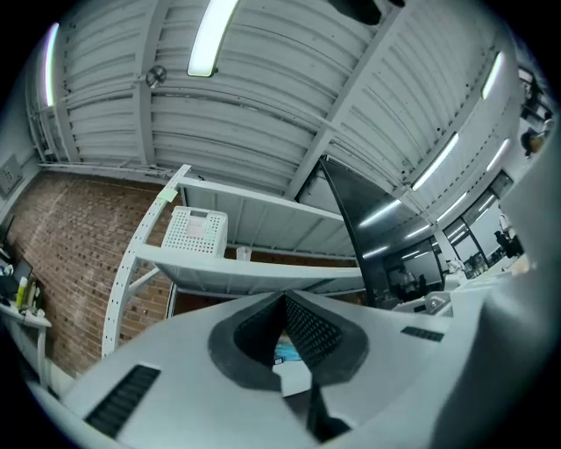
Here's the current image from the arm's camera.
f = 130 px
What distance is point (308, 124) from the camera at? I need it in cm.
Its depth is about 126 cm.
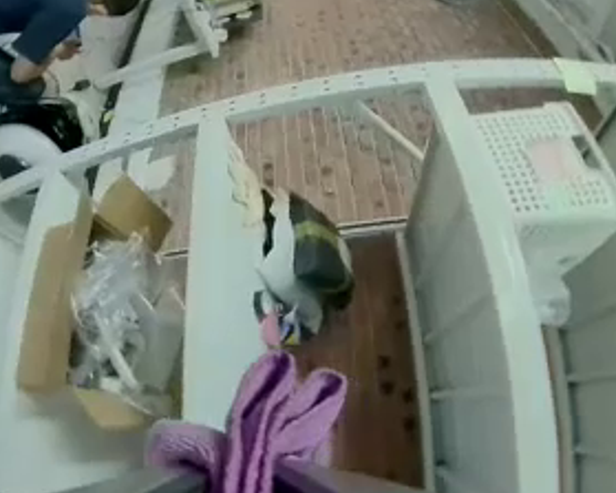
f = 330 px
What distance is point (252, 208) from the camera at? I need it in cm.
Its depth is about 70 cm.
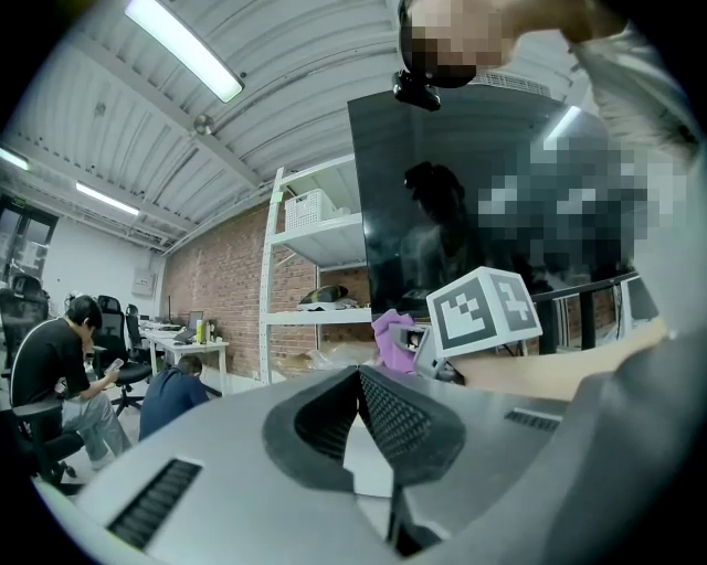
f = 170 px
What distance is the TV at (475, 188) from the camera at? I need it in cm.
Its depth is about 26 cm.
